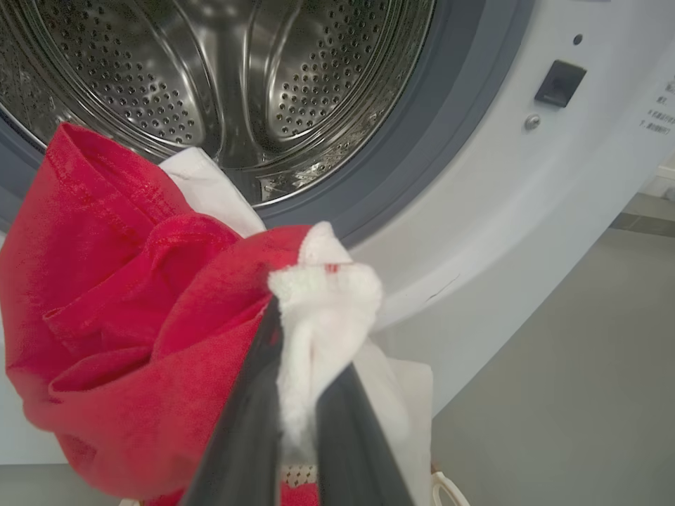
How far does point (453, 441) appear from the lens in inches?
21.07

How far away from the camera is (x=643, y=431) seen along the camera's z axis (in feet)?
2.18

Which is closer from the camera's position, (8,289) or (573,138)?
(8,289)

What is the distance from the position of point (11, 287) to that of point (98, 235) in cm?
5.1

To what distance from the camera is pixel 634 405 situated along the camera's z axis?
2.356ft

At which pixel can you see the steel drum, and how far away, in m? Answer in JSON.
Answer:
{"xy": [212, 78], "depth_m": 0.475}

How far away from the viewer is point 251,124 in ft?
1.73

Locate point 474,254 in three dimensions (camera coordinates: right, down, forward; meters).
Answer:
(0.103, 0.002, 0.270)

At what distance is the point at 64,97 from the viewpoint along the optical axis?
434 millimetres

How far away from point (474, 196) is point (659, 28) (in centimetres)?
12.4

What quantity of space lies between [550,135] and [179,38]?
1.488 ft

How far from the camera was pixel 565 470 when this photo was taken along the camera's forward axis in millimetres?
551

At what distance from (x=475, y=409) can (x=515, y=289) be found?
1.283 feet

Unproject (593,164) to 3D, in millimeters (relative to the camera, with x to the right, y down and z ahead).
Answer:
(162, -56, 234)

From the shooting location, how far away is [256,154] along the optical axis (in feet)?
1.82

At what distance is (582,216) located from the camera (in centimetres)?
26.1

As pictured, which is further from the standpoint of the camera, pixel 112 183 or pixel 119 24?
pixel 119 24
